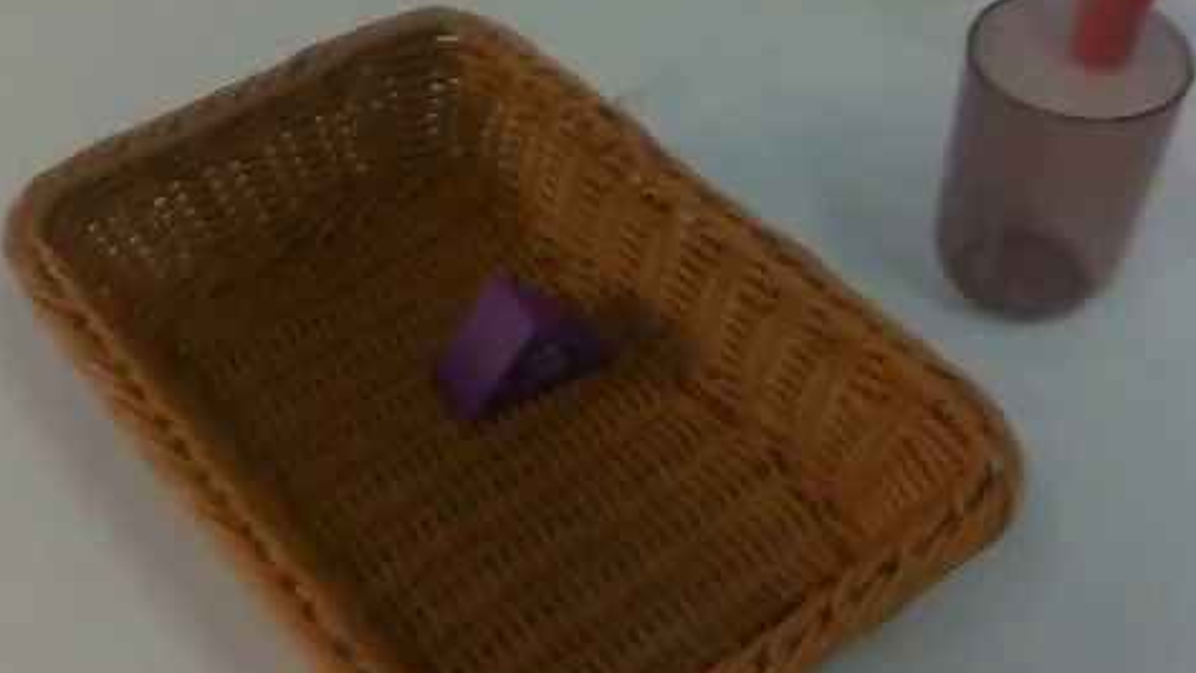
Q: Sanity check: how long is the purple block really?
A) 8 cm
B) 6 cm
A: B
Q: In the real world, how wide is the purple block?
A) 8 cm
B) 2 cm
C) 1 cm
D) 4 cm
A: D
